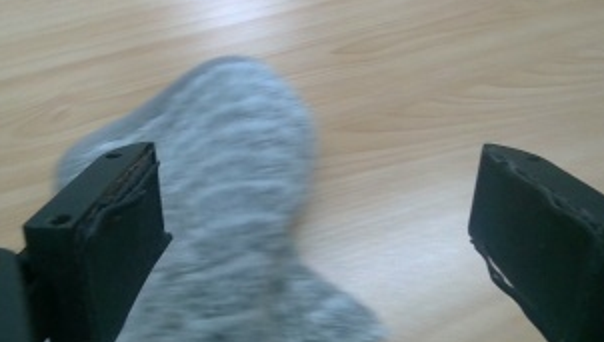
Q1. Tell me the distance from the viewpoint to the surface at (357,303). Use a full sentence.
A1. The camera is separated from the surface at (357,303) by 177 mm.

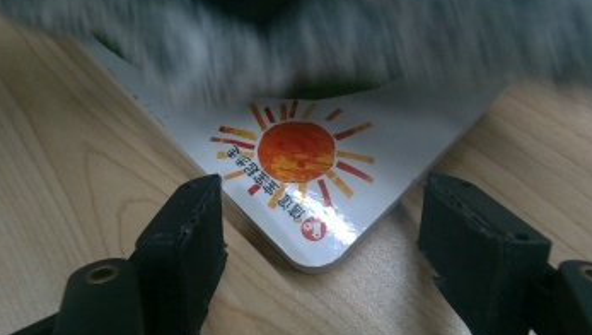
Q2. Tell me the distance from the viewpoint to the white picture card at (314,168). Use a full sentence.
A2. The camera is separated from the white picture card at (314,168) by 110 mm.

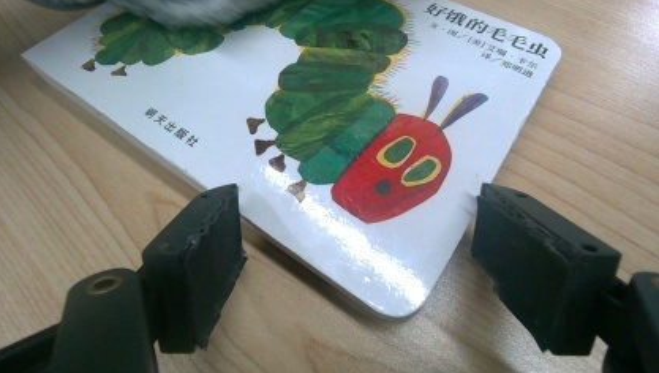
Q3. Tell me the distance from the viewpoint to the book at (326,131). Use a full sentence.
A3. The camera is separated from the book at (326,131) by 115 mm.

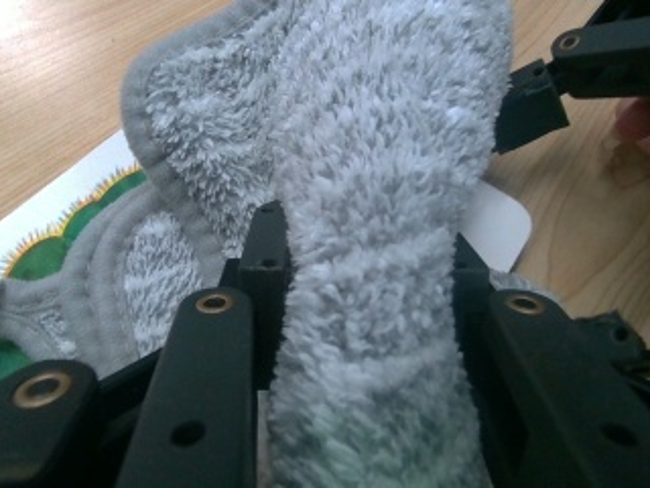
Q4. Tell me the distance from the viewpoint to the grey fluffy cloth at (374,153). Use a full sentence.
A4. The camera is separated from the grey fluffy cloth at (374,153) by 82 mm.

